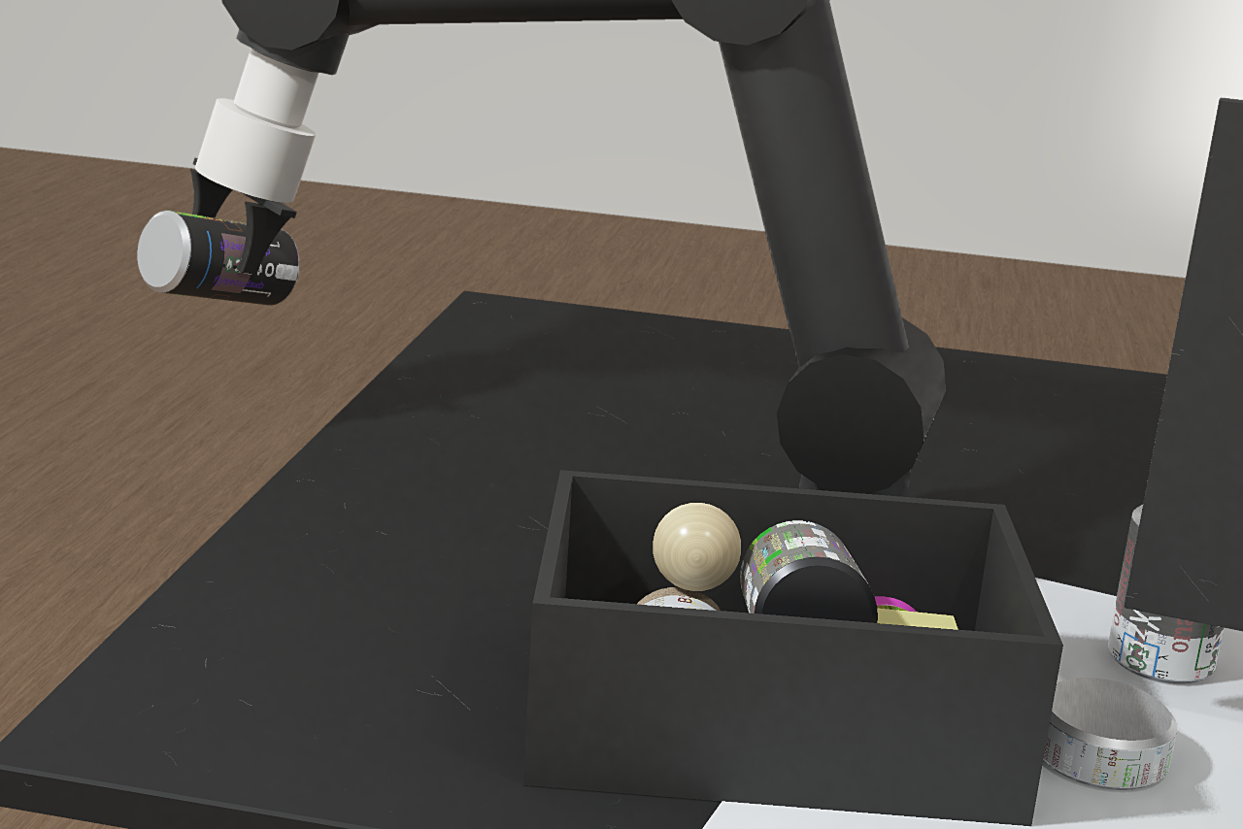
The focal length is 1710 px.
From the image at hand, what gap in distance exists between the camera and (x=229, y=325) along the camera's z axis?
4316 millimetres

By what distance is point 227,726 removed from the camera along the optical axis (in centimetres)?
105.3

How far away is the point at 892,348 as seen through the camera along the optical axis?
4.090ft

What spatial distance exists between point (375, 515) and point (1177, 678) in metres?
0.614

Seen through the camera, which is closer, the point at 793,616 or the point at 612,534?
the point at 793,616

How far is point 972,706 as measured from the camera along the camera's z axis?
0.980 metres

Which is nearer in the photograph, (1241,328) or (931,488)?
(1241,328)

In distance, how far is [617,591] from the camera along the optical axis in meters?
1.177

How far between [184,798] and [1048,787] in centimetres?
51.6

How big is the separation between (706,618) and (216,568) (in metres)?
0.448

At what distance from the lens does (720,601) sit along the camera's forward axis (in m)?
1.176

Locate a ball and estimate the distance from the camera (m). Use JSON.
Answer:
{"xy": [696, 547], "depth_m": 1.070}

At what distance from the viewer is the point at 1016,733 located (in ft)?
3.232

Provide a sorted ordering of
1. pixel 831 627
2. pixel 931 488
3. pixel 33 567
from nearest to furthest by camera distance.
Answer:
pixel 831 627 < pixel 931 488 < pixel 33 567

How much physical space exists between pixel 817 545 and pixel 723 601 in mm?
146

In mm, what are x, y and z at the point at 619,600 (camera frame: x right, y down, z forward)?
(-2, 128, 1180)

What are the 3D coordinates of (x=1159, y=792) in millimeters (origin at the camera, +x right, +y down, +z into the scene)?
(330, 232, 1050)

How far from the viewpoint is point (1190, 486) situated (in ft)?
3.489
